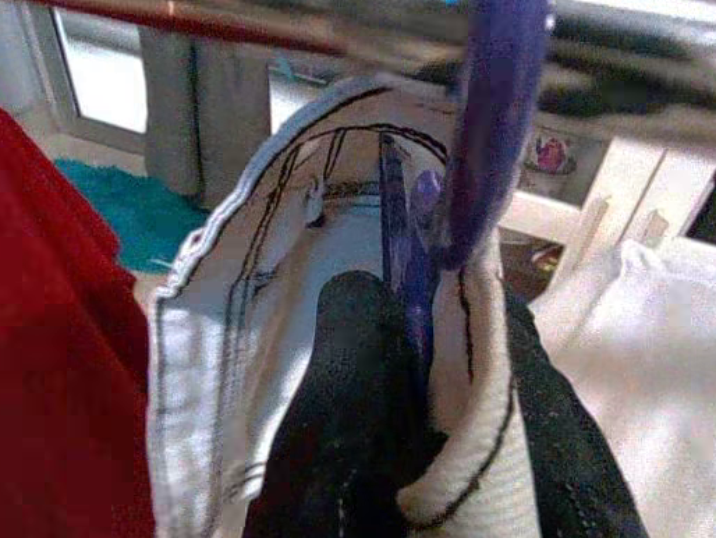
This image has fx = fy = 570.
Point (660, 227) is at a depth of 698 millimeters.
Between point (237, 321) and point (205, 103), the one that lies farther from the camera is point (205, 103).
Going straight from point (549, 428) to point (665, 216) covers 732 millimeters.
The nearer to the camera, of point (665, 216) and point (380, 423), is point (380, 423).
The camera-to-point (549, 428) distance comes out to 62 millimeters.
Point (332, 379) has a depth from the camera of 67 millimeters.
